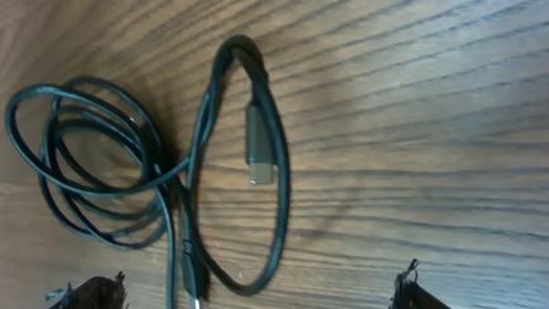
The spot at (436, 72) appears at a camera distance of 164mm.
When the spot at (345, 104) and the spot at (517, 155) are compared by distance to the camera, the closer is the spot at (517, 155).
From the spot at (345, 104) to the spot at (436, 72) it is 40mm.
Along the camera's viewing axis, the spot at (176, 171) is 234mm out.
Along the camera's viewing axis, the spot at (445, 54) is 161mm out.
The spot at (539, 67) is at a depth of 146mm.
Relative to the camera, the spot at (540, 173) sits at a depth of 153mm.
